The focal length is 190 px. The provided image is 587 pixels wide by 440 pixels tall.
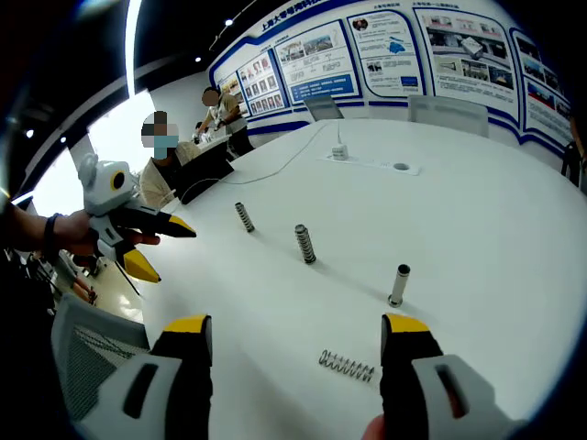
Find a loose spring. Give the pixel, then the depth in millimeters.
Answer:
[347, 365], 138 millimeters

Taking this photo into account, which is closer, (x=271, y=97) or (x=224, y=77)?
(x=271, y=97)

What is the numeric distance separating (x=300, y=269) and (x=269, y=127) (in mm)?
3492

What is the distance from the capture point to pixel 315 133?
2.655ft

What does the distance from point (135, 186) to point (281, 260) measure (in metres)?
4.025

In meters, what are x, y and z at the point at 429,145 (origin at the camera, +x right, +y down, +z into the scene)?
(0.416, -0.257, 0.462)

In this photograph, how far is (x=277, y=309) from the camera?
0.207 meters

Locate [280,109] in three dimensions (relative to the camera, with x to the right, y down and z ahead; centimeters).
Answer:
(-27.9, -190.3, 270.3)

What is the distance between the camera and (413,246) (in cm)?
22.1

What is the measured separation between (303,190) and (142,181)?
0.812 metres

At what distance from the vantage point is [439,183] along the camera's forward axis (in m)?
0.306

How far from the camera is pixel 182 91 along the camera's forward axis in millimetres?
2977

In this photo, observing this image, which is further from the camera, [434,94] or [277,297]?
[434,94]

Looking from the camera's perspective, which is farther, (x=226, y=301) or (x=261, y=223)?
(x=261, y=223)

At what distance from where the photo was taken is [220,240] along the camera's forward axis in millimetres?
342

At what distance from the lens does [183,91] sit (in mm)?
3009

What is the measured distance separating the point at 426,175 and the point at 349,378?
39.9 cm

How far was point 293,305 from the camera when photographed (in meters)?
0.206
